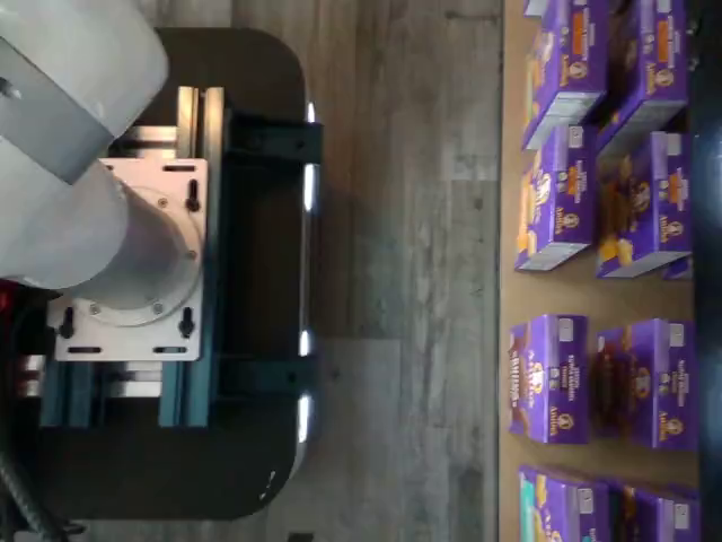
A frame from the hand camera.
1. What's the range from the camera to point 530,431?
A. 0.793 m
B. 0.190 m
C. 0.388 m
A. 0.793 m
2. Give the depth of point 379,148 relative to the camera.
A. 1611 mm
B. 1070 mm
B. 1070 mm
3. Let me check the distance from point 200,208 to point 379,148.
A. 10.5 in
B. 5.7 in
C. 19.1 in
C. 19.1 in
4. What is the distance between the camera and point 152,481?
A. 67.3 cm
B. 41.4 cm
A. 67.3 cm
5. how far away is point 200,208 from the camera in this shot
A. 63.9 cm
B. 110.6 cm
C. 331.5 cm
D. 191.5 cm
A. 63.9 cm
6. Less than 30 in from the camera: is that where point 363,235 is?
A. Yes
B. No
B. No
